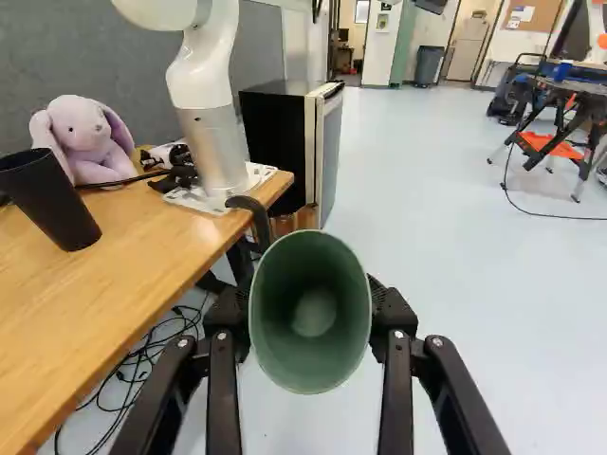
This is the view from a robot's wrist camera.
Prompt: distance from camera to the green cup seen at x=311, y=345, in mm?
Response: 164 millimetres

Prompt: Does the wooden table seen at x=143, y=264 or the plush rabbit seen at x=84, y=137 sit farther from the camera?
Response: the plush rabbit

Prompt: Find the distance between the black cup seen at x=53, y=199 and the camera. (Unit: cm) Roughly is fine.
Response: 36 centimetres

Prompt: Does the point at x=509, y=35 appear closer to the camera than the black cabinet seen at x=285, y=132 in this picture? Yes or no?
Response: no

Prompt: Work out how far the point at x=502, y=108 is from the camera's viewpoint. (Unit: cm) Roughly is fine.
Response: 375 centimetres

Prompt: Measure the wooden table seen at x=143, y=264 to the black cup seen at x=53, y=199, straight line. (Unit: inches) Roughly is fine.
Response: 7 inches

